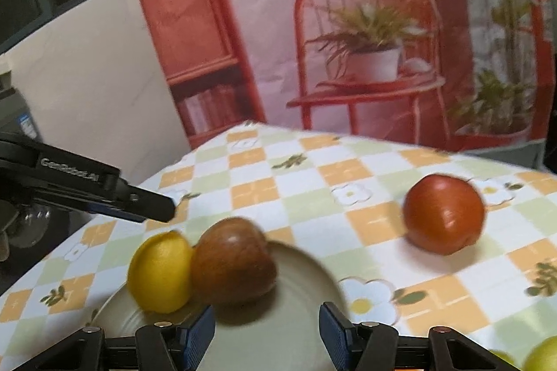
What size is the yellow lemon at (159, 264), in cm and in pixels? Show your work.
True size ≈ 6.1 cm
Edge pixels: (157, 313), (161, 233)
Apparent size = sqrt((161 - 157)^2 + (313 - 233)^2) = 80 px
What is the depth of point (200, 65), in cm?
70.5
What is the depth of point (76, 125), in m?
1.049
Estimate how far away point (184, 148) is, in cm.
114.1
